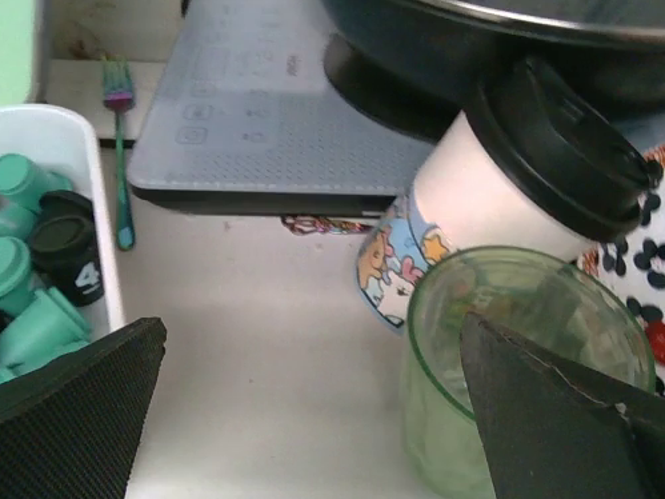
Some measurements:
Tell me by how much the point at (344, 160) is farther from the camera than the point at (553, 467). Answer in metres.
=> approximately 0.216 m
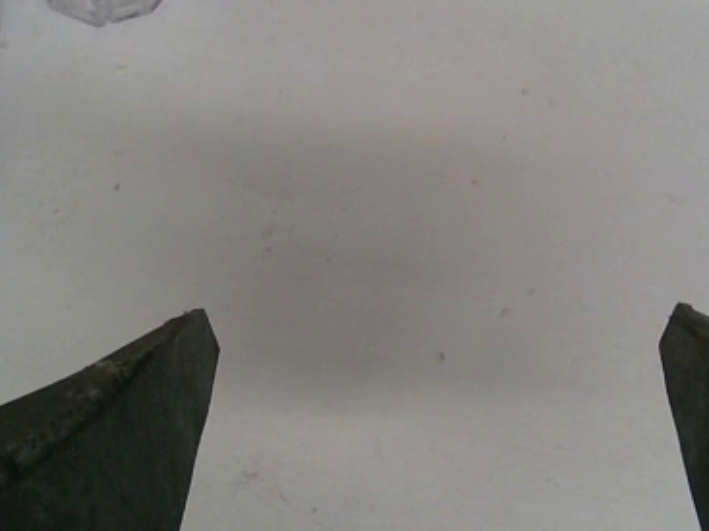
Tell me by how much the point at (167, 356) is farther from the camera than the point at (76, 458). Answer in metres.
=> approximately 0.032 m
